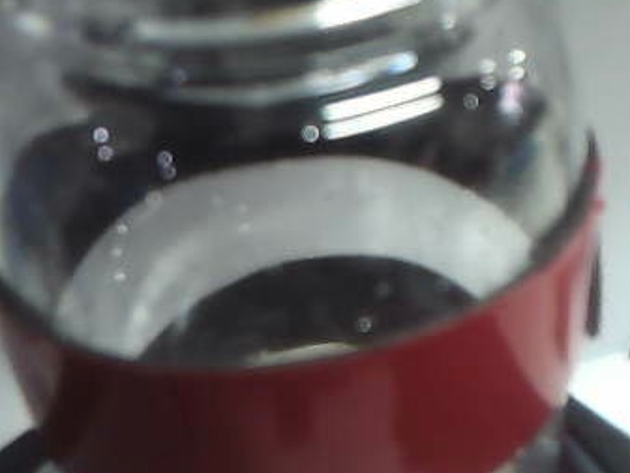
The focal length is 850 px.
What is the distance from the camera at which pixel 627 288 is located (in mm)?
221

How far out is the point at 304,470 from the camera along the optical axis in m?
0.05

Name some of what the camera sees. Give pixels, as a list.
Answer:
- dark-red band (317,415)
- water bottle (299,183)

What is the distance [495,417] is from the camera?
2.29 inches

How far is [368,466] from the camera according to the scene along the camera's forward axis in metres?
0.05

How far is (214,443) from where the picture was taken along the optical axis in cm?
5.1

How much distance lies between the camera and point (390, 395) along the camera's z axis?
5.2 cm

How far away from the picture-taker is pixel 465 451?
0.187 ft
